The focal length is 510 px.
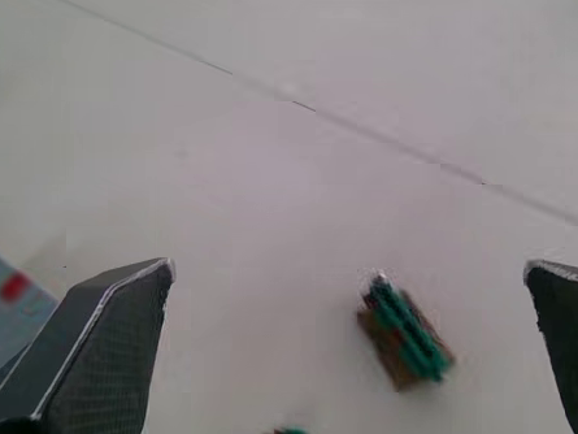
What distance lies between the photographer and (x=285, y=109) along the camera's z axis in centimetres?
31.8

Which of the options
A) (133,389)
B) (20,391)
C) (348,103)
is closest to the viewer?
(20,391)

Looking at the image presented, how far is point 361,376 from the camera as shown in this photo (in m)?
0.206

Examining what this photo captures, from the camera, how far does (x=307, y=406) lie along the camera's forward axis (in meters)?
0.202

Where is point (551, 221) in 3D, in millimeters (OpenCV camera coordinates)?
(128, 2, 241)

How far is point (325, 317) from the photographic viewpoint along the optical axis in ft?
0.742

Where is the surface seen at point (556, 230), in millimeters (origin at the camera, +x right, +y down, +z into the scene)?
(129, 6, 238)

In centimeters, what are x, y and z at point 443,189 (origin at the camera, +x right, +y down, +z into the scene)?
(8.1, -1.5, 26.4)

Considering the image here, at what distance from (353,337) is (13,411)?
6.87 inches

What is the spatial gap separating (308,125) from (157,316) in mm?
228

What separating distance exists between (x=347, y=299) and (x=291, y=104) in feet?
0.468

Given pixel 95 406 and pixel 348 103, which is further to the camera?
pixel 348 103

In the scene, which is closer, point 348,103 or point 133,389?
point 133,389

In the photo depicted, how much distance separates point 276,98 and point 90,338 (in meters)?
0.275

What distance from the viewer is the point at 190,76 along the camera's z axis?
0.349 metres

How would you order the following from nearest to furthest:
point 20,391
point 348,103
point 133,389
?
point 20,391
point 133,389
point 348,103

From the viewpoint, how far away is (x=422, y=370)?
0.198 metres

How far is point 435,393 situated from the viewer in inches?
7.65

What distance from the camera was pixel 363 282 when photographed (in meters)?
0.234

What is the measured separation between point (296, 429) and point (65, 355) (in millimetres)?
153

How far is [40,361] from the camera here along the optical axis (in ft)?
0.204

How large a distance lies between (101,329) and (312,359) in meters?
0.157
